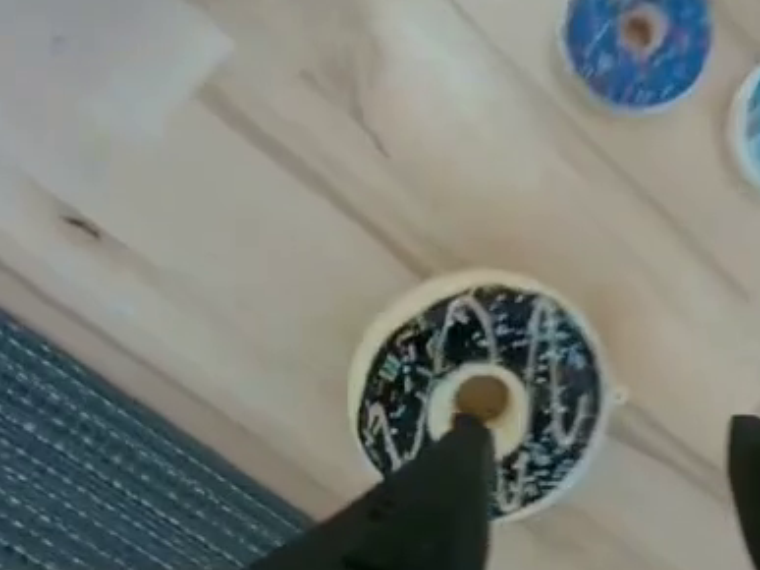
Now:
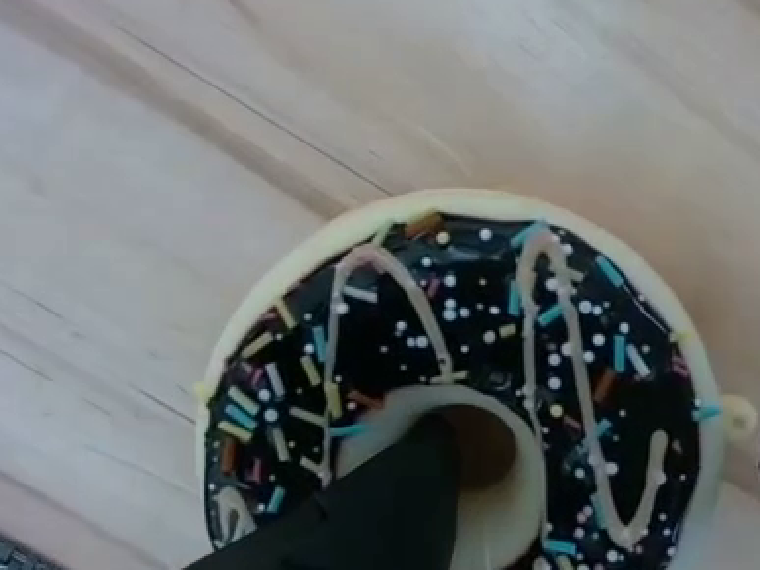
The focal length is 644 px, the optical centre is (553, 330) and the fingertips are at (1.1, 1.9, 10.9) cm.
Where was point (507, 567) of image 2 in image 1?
[507, 455]
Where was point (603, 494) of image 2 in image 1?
[557, 421]
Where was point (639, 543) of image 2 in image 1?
[571, 445]
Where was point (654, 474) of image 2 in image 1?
[580, 413]
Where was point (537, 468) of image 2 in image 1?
[525, 407]
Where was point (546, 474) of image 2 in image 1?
[530, 410]
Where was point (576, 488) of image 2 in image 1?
[544, 418]
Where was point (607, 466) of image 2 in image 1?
[560, 408]
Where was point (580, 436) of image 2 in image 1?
[549, 393]
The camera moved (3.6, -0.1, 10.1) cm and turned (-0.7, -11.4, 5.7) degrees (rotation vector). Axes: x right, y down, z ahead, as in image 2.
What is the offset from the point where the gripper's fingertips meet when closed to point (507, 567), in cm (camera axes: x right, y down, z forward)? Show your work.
Match in image 1: (507, 455)
Lens distortion: small
With the camera's turn undone = (507, 455) rotated by (0.7, 11.4, -5.7) degrees = (648, 445)
Shift in x = 648 - 507 = 141 px
Pixels from centre = 648 - 553 = 95 px
Depth = (focal length * move right - pixels from centre * move ahead) / shift = (644 * 3.6 - 95 * 10.1) / 141 = (2318.4 - 959.5) / 141 = 1358.9 / 141 = 9.6 cm
Right of the camera = (x - centre x) * depth / focal length = (507 - 553) * 9.6 / 644 = -0.7 cm
Down from the camera = (y - centre y) * depth / focal length = (567 - 330) * 9.6 / 644 = 3.5 cm
Offset = (right, down, depth) - fingertips = (-0.7, 3.5, 9.6) - (1.1, 1.9, 10.9) = (-1.8, 1.6, -1.3) cm
Between the fingers? maybe
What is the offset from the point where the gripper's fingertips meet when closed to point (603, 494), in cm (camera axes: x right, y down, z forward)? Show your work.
Match in image 1: (557, 421)
Lens distortion: small
With the camera's turn undone = (557, 421) rotated by (0.7, 11.4, -5.7) degrees = (696, 408)
Shift in x = 696 - 603 = 93 px
Pixels from centre = 696 - 553 = 143 px
Depth = (focal length * move right - pixels from centre * move ahead) / shift = (644 * 3.6 - 143 * 10.1) / 93 = (2318.4 - 1444.3) / 93 = 874.1 / 93 = 9.4 cm
Right of the camera = (x - centre x) * depth / focal length = (603 - 553) * 9.4 / 644 = 0.7 cm
Down from the camera = (y - centre y) * depth / focal length = (494 - 330) * 9.4 / 644 = 2.4 cm
Offset = (right, down, depth) - fingertips = (0.7, 2.4, 9.4) - (1.1, 1.9, 10.9) = (-0.4, 0.5, -1.5) cm
Between the fingers? yes
